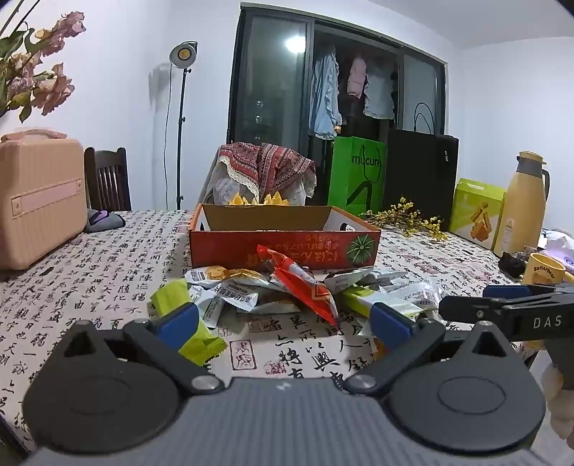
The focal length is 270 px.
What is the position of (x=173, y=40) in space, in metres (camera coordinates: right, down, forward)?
(-0.894, -1.590, 1.578)

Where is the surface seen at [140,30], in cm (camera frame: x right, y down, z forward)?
(-86.3, -124.7, 105.7)

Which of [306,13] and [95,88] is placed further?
[306,13]

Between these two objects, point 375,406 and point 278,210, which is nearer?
point 375,406

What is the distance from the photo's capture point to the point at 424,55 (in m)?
2.226

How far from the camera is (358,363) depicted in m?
0.244

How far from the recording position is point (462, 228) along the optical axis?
0.767 metres

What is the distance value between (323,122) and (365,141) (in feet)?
7.046

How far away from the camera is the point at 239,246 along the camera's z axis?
0.414 m

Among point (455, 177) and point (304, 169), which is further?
point (304, 169)

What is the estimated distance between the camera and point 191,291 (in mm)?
325

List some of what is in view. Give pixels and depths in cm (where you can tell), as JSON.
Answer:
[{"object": "lime box", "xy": [477, 212], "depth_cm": 70.2}, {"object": "thermos", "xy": [524, 201]}, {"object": "low red cardboard box", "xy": [283, 247]}, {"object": "green bag", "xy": [355, 176], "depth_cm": 82.6}, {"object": "yellow mug", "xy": [545, 272]}, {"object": "pink case", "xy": [40, 197]}]

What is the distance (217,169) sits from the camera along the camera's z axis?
1.397 m

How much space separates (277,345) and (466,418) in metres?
0.247

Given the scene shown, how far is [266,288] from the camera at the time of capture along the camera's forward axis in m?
0.324

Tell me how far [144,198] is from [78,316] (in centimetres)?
164.2

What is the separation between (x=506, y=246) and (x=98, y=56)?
1.601 m

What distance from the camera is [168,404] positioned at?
0.047 m
